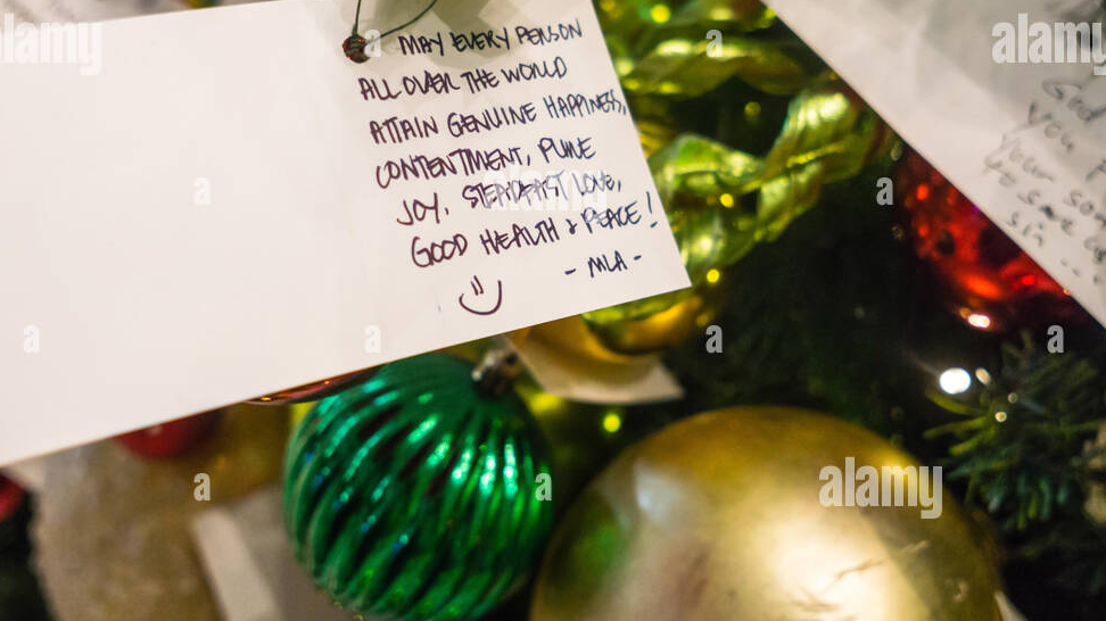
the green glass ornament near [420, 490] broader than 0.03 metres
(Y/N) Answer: Y
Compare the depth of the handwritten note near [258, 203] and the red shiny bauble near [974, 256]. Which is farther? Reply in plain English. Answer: It would be the red shiny bauble.
